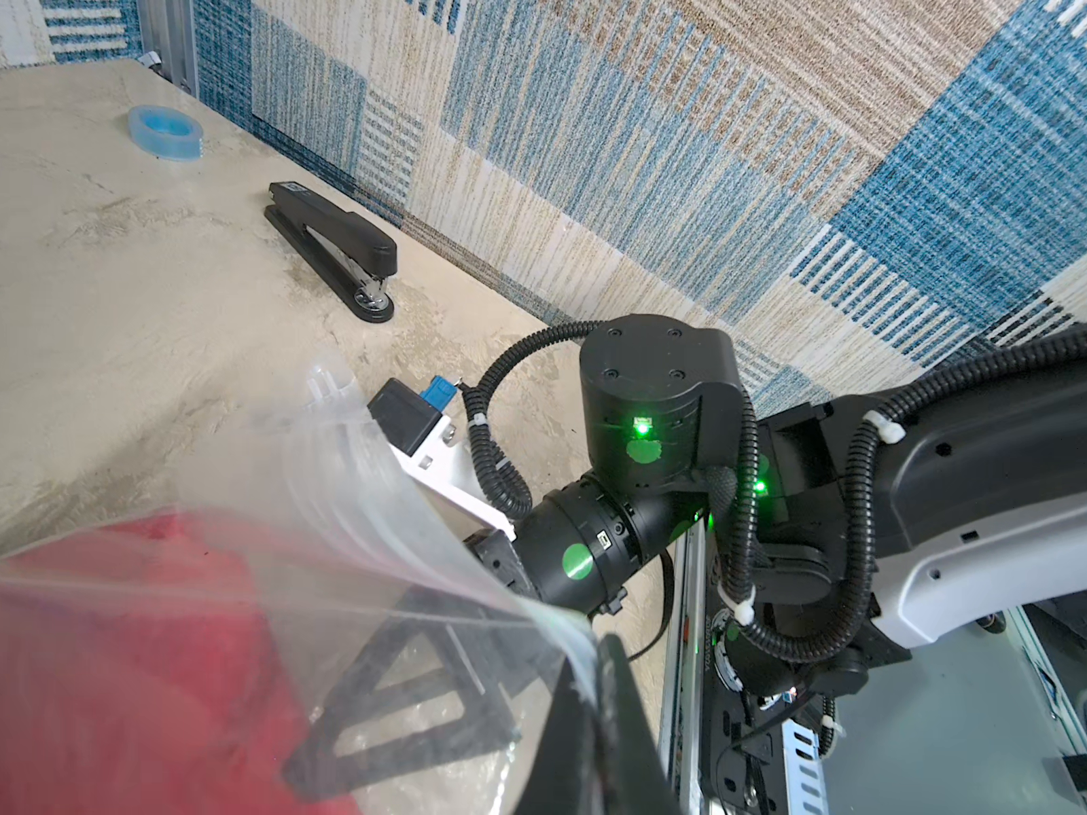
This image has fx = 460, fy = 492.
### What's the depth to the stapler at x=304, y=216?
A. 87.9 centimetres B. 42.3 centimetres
B

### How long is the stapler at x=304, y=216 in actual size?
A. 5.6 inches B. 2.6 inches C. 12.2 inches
A

